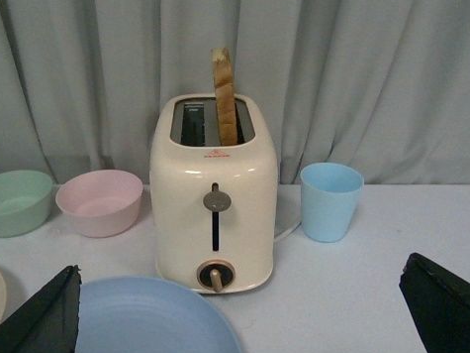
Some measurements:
Q: Could you tell me how far to the left or right the blue plate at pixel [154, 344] is from the fingers?
[a] 46 millimeters to the right
[b] 46 millimeters to the left
A: b
Q: how far left-right is the toaster relative to the hand
A: 17 millimeters to the left
Q: Using the camera on my hand, how far up or down is the blue plate from where I point?
[a] 257 millimeters up
[b] 257 millimeters down
A: b
